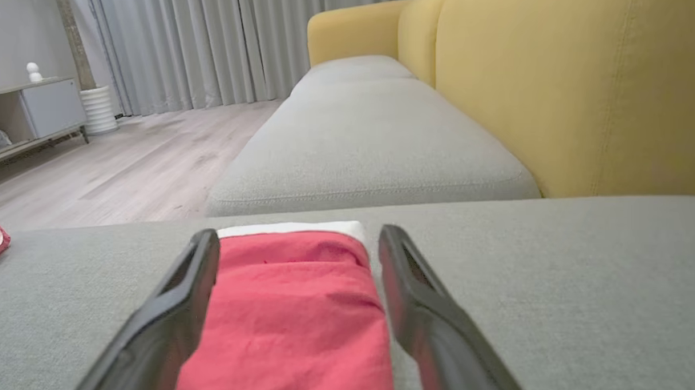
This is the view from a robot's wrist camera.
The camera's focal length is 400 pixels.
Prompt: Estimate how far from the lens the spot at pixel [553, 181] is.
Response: 0.656m

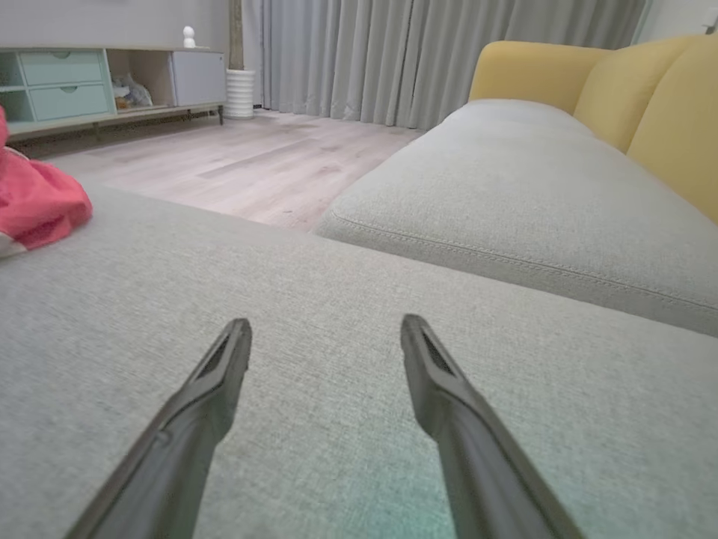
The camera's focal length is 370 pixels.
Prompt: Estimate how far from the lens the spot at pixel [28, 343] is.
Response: 0.150m

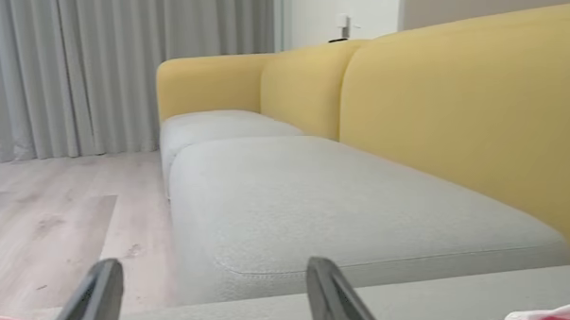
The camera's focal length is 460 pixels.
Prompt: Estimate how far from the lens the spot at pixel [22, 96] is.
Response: 3.320m

